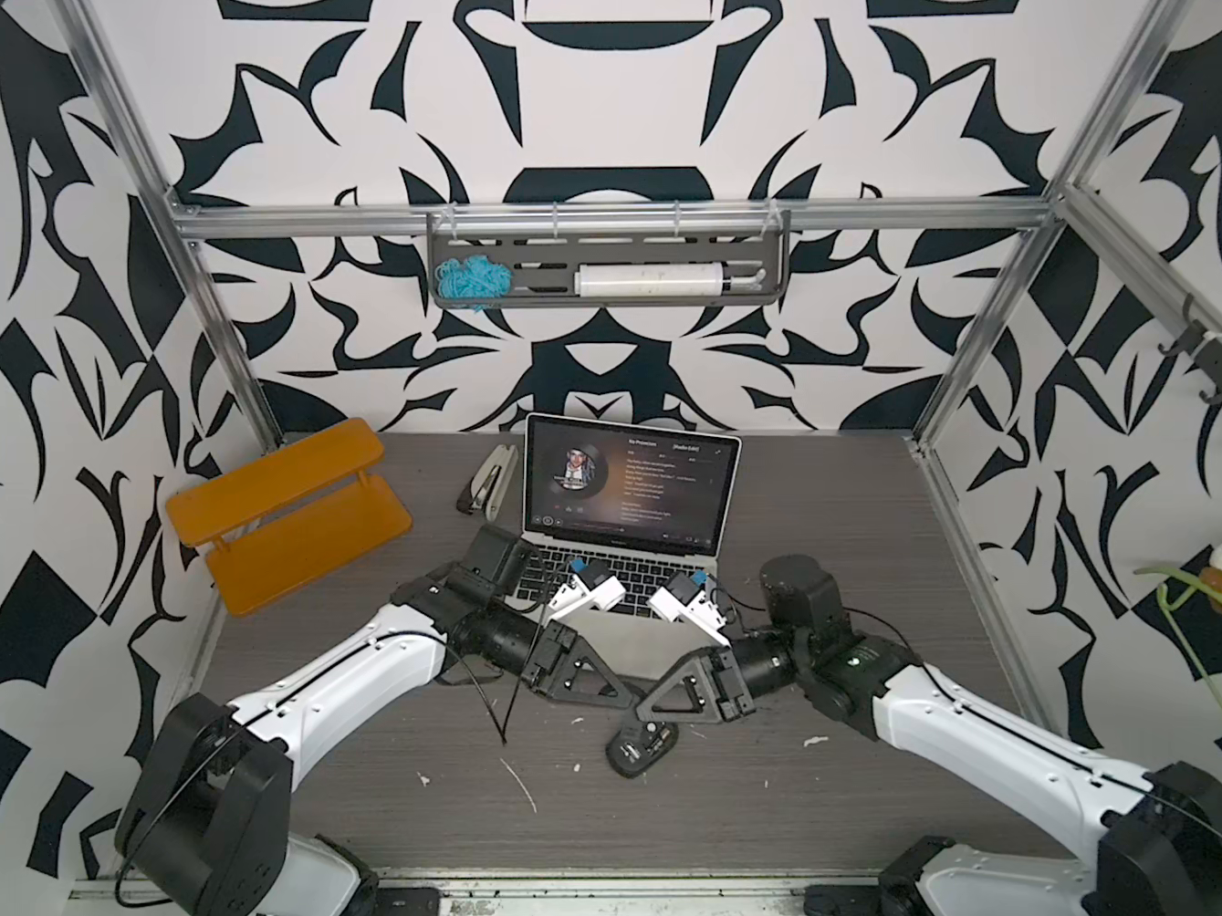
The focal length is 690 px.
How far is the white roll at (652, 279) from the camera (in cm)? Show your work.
Actual span ~ 20.4 cm
Opposite edges: (574, 279), (729, 279)
Span in the image = 729 - 574 = 155 px
Distance from the camera = focal length * actual span / span in the image = 690 * 20.4 / 155 = 90.8 cm
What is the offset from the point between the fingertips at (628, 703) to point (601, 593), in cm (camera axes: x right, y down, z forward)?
-2.4, -10.4, 2.7
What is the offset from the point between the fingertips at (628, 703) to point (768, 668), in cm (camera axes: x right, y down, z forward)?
13.2, -3.8, -1.5
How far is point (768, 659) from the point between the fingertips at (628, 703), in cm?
14.1
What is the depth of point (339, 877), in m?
0.632
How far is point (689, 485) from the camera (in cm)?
98.5
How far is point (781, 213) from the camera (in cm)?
92.0
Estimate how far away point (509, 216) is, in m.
0.941
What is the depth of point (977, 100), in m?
0.844
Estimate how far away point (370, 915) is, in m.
0.682
